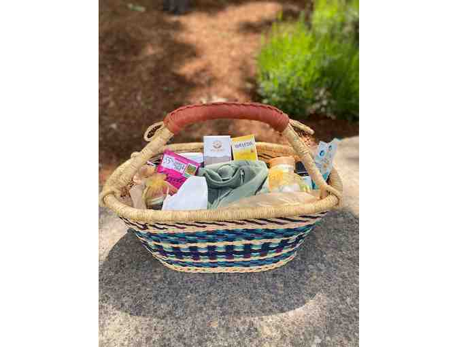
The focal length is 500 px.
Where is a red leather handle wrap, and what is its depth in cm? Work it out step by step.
Pixel: (226, 113)
Edges: (166, 117), (285, 114)
Apparent span = sqrt((285 - 166)**2 + (117 - 114)**2) = 119 px
Actual span ~ 19.9 cm
Depth = focal length * actual span / apparent span = 500 * 19.9 / 119 = 83.6 cm
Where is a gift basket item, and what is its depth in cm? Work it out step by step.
Pixel: (224, 224)
Edges: (100, 204), (341, 194)
Apparent span = sqrt((341 - 100)**2 + (204 - 194)**2) = 241 px
Actual span ~ 40.3 cm
Depth = focal length * actual span / apparent span = 500 * 40.3 / 241 = 83.6 cm
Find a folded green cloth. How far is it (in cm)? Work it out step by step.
Pixel: (232, 181)
Edges: (208, 188), (267, 171)
Apparent span = sqrt((267 - 208)**2 + (188 - 171)**2) = 61 px
Actual span ~ 11.2 cm
Depth = focal length * actual span / apparent span = 500 * 11.2 / 61 = 91.8 cm
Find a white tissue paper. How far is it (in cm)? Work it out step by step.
Pixel: (188, 196)
Edges: (162, 209), (207, 186)
Apparent span = sqrt((207 - 162)**2 + (209 - 186)**2) = 51 px
Actual span ~ 8.7 cm
Depth = focal length * actual span / apparent span = 500 * 8.7 / 51 = 85.3 cm
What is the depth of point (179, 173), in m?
0.934
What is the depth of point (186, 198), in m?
0.854
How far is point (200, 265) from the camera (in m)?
0.909
